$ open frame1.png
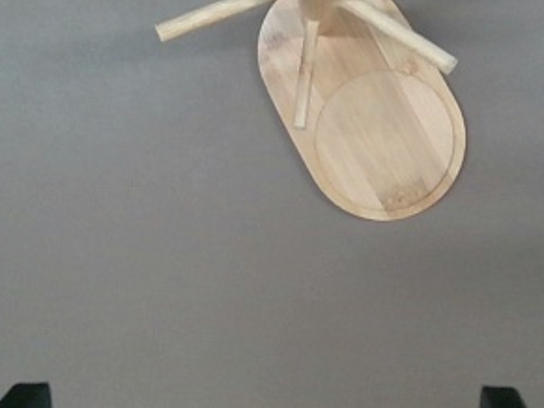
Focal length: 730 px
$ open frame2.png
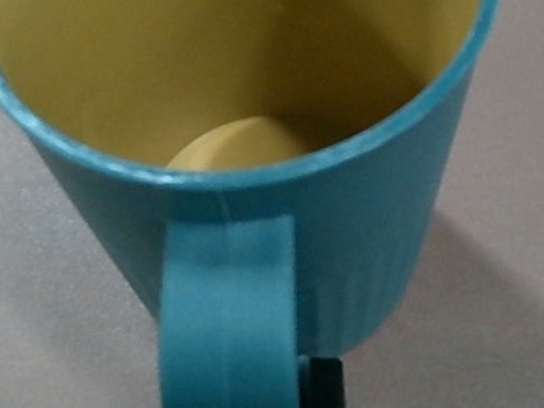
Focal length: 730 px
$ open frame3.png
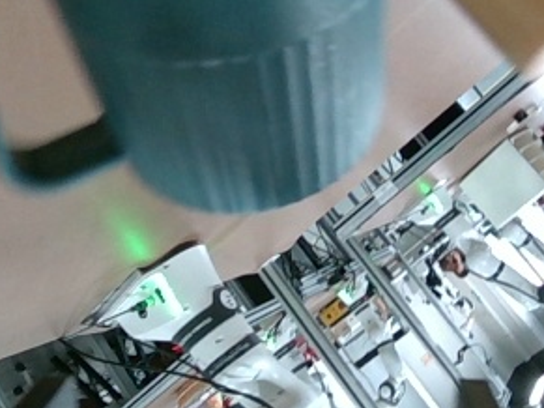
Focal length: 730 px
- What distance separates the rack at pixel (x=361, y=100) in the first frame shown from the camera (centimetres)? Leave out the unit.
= 61.0
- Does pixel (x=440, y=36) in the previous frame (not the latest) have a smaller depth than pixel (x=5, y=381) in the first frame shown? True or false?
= true
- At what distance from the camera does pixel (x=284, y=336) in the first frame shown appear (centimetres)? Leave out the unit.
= 65.2
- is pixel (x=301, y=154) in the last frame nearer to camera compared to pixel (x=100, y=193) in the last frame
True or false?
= true
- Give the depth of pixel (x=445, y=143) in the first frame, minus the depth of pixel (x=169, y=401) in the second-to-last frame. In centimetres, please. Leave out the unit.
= 51.5
